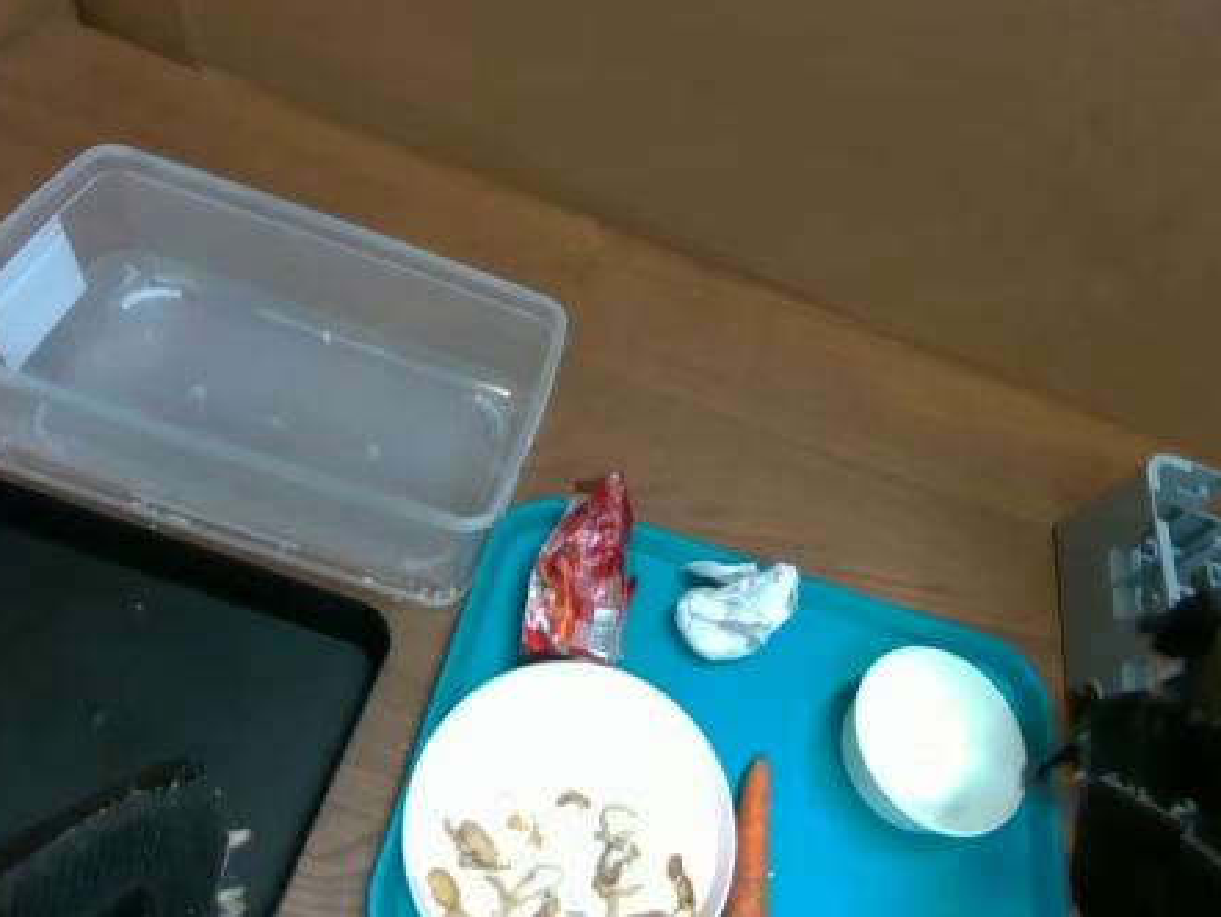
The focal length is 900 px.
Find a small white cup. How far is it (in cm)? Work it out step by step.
Position in the image: (929, 736)
Edges: (933, 650), (933, 829)
Size in the image = 829 − 650 = 179 px
Actual size ≈ 11.4 cm
Distance = focal length × actual size / size in the image = 900 × 11.4 / 179 = 57.3 cm
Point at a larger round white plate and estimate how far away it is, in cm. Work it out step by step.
Position in the image: (567, 725)
Edges: (404, 824), (733, 824)
Size in the image = 733 − 404 = 329 px
Actual size ≈ 18.4 cm
Distance = focal length × actual size / size in the image = 900 × 18.4 / 329 = 50.3 cm
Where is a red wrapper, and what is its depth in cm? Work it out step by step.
Position in the image: (578, 595)
Edges: (568, 655), (602, 478)
Size in the image = √((602 − 568)² + (655 − 478)²) = 180 px
Actual size ≈ 11.6 cm
Distance = focal length × actual size / size in the image = 900 × 11.6 / 180 = 58.0 cm
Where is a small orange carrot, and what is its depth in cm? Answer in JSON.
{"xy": [744, 915], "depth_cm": 48.7}
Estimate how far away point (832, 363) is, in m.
0.785
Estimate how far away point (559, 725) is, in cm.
53.0
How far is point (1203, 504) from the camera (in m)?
0.702
